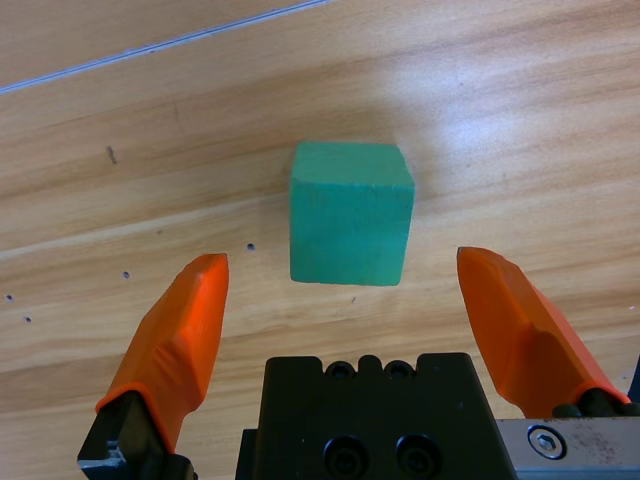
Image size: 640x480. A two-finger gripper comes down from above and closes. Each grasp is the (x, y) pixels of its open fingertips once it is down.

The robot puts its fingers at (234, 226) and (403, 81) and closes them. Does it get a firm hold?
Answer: No

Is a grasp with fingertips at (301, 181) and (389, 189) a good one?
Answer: No

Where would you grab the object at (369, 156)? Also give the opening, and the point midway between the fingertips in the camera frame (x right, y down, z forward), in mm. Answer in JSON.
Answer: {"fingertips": [[267, 195], [421, 201]], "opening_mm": 62, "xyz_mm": [10, -18, 158]}

